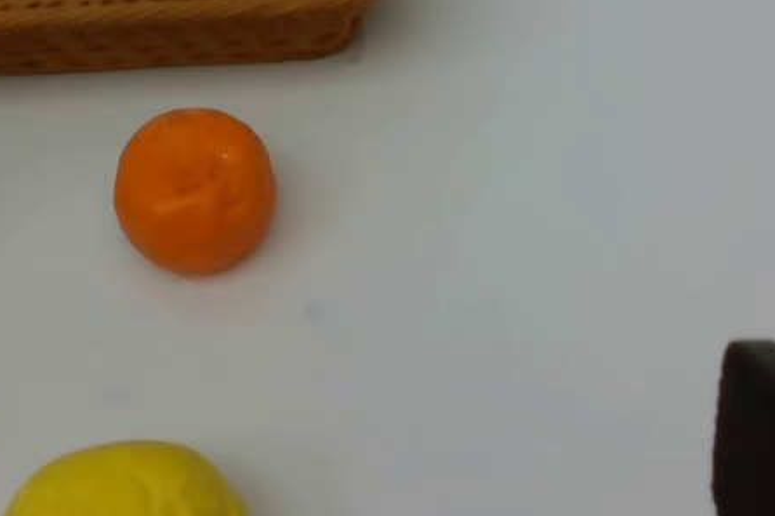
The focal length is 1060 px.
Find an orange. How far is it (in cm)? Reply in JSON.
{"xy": [193, 185], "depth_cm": 44.6}
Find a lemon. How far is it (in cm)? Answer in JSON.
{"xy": [139, 496], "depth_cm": 34.5}
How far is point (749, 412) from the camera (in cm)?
11.0
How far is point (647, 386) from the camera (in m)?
0.412
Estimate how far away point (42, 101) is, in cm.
56.3
